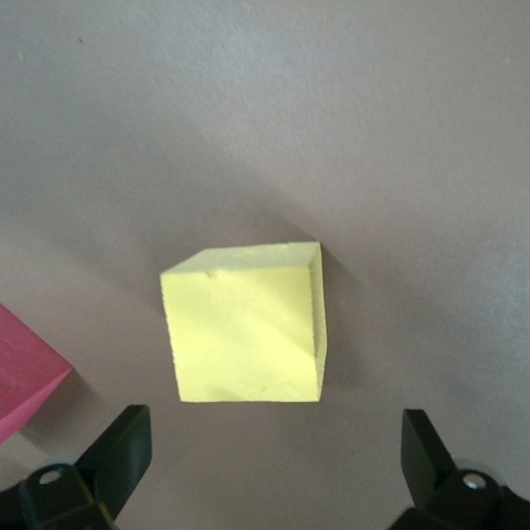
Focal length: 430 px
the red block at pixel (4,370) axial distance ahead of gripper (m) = 0.06
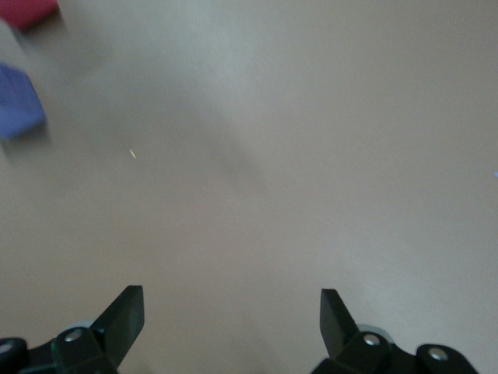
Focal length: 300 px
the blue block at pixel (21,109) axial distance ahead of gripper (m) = 0.17
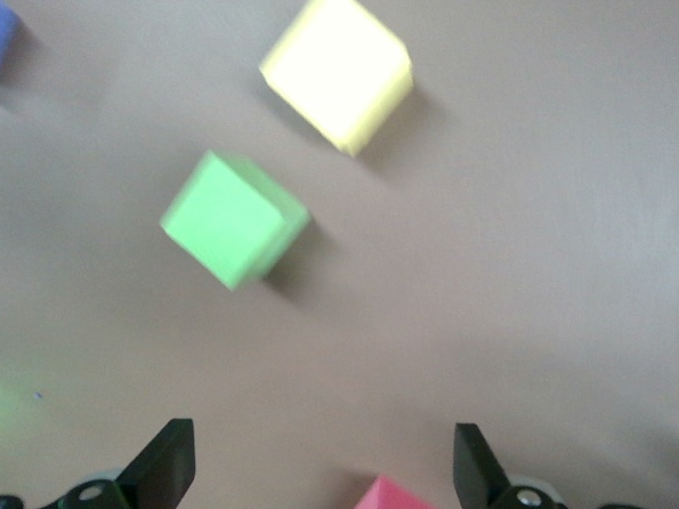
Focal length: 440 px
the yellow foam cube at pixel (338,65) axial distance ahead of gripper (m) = 0.10
